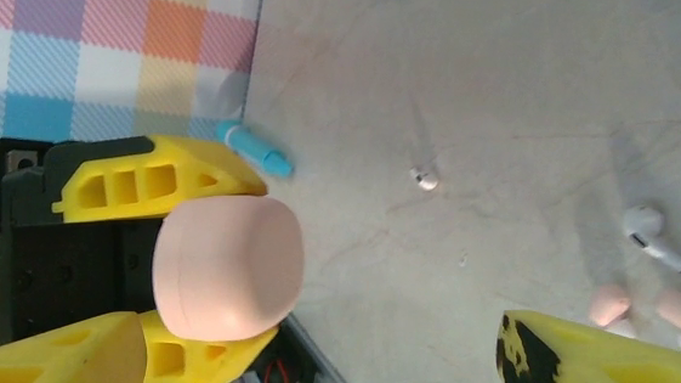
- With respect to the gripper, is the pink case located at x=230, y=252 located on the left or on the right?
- For the pink case located at x=230, y=252, it's left.
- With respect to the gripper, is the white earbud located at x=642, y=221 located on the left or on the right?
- For the white earbud located at x=642, y=221, it's right.
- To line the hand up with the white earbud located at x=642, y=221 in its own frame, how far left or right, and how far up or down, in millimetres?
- Move 151 millimetres right and 52 millimetres down.
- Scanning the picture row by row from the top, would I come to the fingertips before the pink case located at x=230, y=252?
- No.
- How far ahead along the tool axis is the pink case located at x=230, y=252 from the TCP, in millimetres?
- Something like 34 millimetres.
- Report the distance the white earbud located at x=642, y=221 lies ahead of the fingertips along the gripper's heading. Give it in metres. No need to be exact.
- 0.12 metres ahead.
